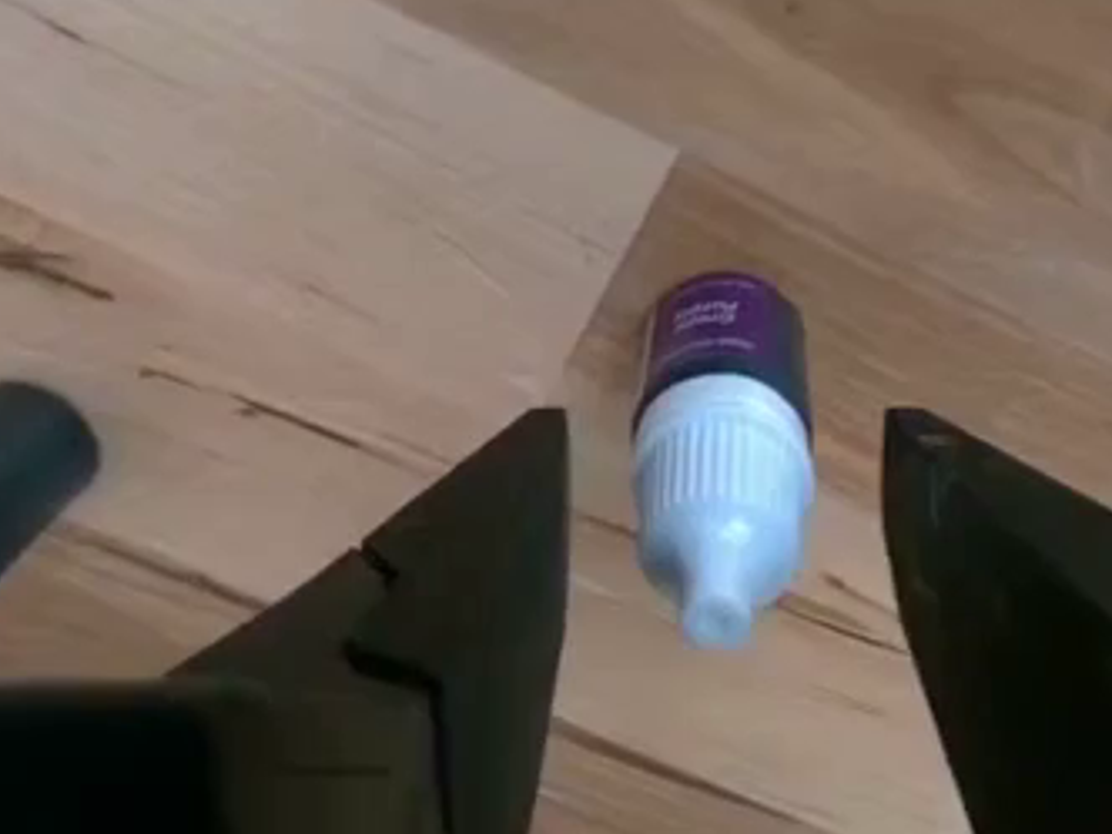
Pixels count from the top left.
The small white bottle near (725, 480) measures 1.6 centimeters across.
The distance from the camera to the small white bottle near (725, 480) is 9.7 centimeters.
